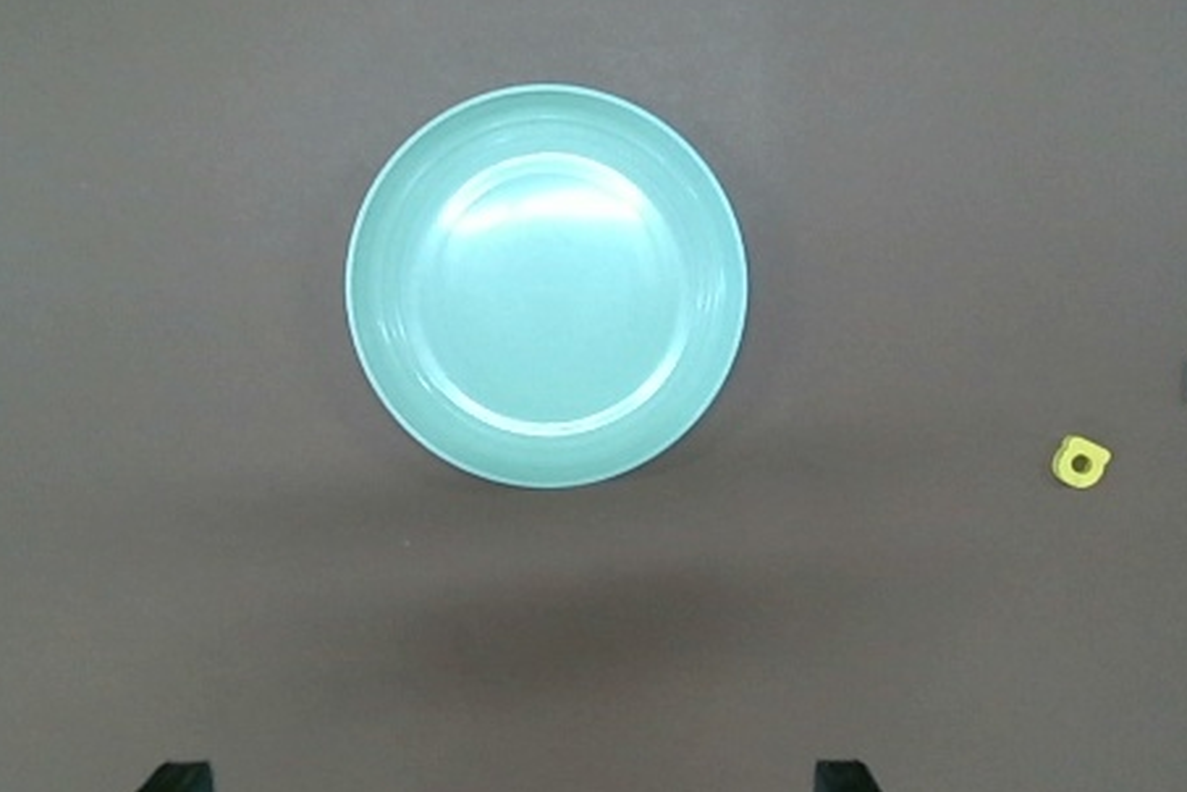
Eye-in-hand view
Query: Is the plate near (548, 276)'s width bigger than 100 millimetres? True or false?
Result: true
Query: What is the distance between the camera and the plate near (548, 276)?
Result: 520 millimetres
